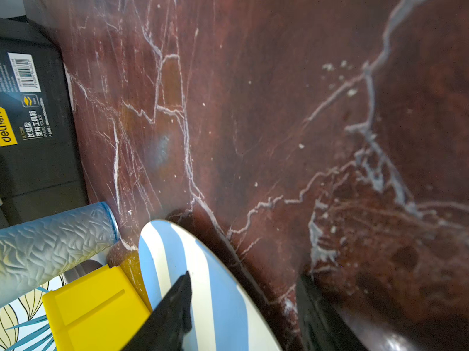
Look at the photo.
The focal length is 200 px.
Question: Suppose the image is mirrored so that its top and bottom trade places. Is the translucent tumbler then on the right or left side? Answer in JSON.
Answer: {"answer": "left"}

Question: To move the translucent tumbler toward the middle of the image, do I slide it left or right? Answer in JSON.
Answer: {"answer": "right"}

